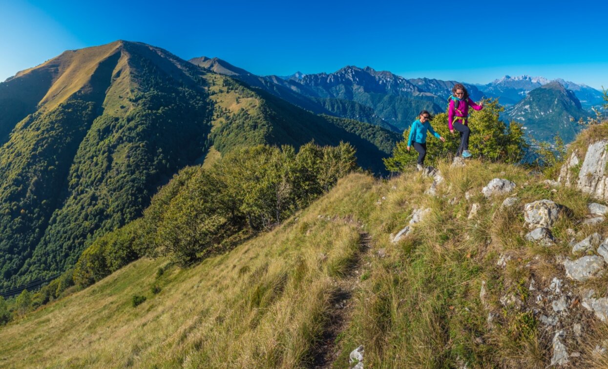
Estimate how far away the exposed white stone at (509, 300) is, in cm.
412.5
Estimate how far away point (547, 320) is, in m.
3.64
